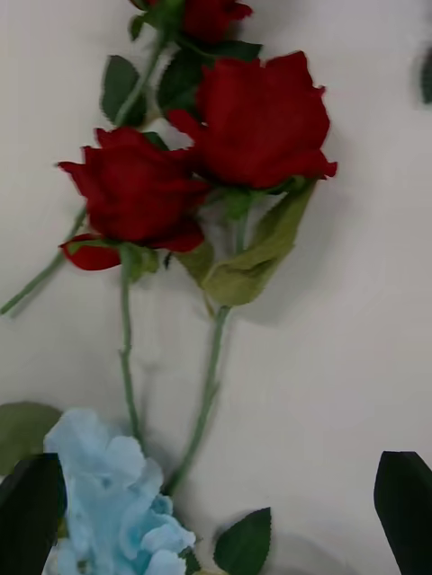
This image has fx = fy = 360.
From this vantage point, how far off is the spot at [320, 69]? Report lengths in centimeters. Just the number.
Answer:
21
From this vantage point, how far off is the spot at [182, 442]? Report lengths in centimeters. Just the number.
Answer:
25
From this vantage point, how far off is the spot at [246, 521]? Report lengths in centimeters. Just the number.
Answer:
23
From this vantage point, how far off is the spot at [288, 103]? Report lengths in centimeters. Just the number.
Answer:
17
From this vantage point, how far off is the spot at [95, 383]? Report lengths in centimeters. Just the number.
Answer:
27
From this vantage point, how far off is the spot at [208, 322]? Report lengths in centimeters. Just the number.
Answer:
24
